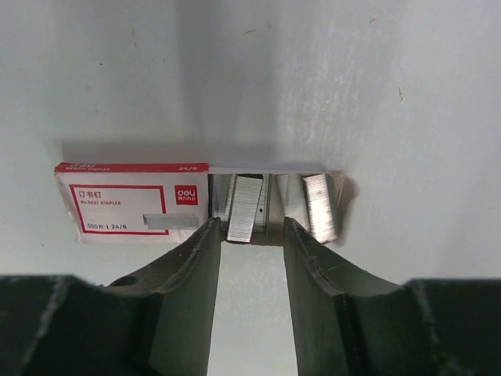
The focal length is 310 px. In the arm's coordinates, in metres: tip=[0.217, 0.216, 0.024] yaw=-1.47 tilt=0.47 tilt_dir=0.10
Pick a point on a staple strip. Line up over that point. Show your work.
Staple strip: pixel (246, 207)
Spot straight below the gripper: (251, 224)
Offset right in the picture ≈ -0.002 m
Offset up in the picture ≈ 0.010 m
Picture right, in the arm's axes = (cos(yaw), sin(yaw)) = (cos(-1.47), sin(-1.47)) = (0.101, -0.995)
Picture up, in the arm's axes = (-sin(yaw), cos(yaw)) = (0.995, 0.101)
Move = offset right · picture right + offset up · picture up = -0.002 · (0.101, -0.995) + 0.010 · (0.995, 0.101) = (0.010, 0.003) m
Goal = tip + move = (0.217, 0.216) + (0.010, 0.003) = (0.227, 0.219) m
Distance to move = √(0.010² + 0.003²) = 0.010 m
Lined up to begin with (within 0.02 m)? 0.010 < 0.02, so yes
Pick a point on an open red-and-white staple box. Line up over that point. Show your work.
Open red-and-white staple box: pixel (134, 202)
Spot straight below the gripper: (251, 224)
Offset right in the picture ≈ -0.052 m
Offset up in the picture ≈ 0.016 m
Picture right, in the arm's axes = (cos(yaw), sin(yaw)) = (cos(-1.47), sin(-1.47)) = (0.101, -0.995)
Picture up, in the arm's axes = (-sin(yaw), cos(yaw)) = (0.995, 0.101)
Move = offset right · picture right + offset up · picture up = -0.052 · (0.101, -0.995) + 0.016 · (0.995, 0.101) = (0.011, 0.053) m
Goal = tip + move = (0.217, 0.216) + (0.011, 0.053) = (0.228, 0.269) m
Distance to move = √(0.011² + 0.053²) = 0.054 m
Lined up to begin with (within 0.02 m)? 0.054 ≥ 0.02, so no
